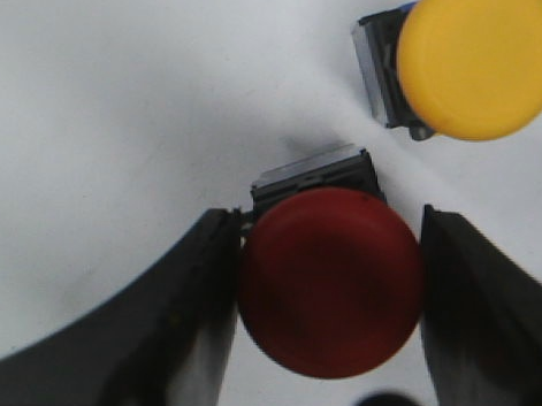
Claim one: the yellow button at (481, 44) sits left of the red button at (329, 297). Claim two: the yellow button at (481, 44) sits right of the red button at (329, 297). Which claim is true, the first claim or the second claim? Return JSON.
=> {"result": "the second claim"}
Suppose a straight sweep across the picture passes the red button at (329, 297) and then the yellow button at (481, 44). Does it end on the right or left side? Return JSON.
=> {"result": "right"}
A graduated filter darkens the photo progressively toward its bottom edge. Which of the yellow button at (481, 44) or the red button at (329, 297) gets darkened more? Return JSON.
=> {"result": "the red button"}
